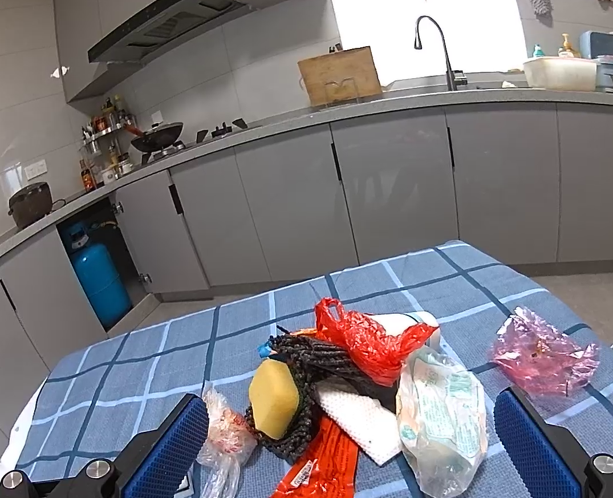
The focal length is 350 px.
Q: What's the distance from my viewpoint to the spot at pixel (385, 394) (mm)? No need to be exact. Reply in plain English.
A: The camera sees the spot at pixel (385, 394) at a depth of 338 mm.
Q: Estimate the distance between the camera and the spot at pixel (392, 388). [mm] No need to be exact. Reply in plain English.
A: Measured from the camera, the spot at pixel (392, 388) is 345 mm away.
Q: Compute the depth of the spot at pixel (368, 485) in camera coordinates. [mm] No need to be exact. Reply in plain English.
A: The picture puts the spot at pixel (368, 485) at a depth of 251 mm.
Q: what depth is the spot at pixel (496, 26) at
[mm] No need to be exact. Reply in plain English.
A: Relative to the camera, the spot at pixel (496, 26) sits at a depth of 1313 mm.
Q: the depth at the spot at pixel (247, 301) (mm)? No need to be exact. Reply in plain English.
A: The picture puts the spot at pixel (247, 301) at a depth of 625 mm.
